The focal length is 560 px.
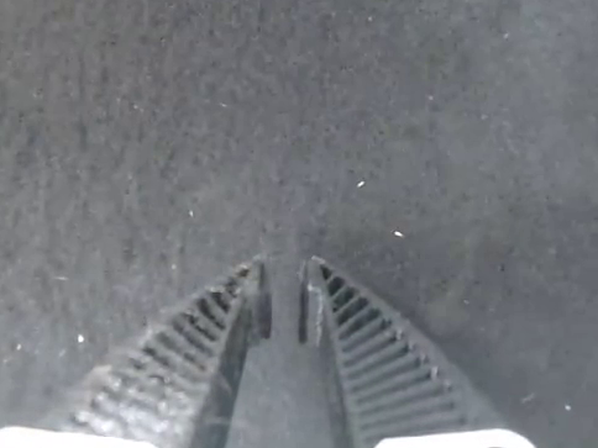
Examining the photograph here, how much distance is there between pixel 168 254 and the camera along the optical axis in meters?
0.136

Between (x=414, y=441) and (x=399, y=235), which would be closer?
(x=414, y=441)

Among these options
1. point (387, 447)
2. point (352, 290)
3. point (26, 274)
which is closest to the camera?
point (387, 447)

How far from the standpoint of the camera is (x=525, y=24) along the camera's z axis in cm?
13.3

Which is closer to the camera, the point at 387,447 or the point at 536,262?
the point at 387,447

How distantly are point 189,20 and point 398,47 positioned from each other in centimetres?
5.3

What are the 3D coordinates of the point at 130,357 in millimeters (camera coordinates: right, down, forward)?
(-29, 23, 97)

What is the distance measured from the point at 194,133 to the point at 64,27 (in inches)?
2.04

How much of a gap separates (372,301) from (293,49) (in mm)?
66

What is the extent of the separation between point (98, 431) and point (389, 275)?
71 mm

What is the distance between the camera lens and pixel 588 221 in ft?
0.416

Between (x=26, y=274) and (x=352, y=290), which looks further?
(x=26, y=274)

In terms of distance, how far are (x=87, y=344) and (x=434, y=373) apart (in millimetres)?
84

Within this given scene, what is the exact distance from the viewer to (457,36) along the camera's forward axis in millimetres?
133

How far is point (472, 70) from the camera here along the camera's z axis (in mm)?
133

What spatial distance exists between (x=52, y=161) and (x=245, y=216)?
0.054m

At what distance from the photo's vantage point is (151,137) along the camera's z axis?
0.140 meters

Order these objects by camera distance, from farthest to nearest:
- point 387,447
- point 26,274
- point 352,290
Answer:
point 26,274, point 352,290, point 387,447

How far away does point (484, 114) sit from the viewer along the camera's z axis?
0.431ft

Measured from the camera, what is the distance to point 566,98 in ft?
0.426

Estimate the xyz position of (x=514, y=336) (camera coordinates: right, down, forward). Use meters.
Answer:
(0.048, 0.025, 0.126)

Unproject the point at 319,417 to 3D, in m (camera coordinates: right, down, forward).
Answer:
(0.005, 0.044, 0.130)

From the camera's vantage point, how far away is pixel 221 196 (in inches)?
5.37
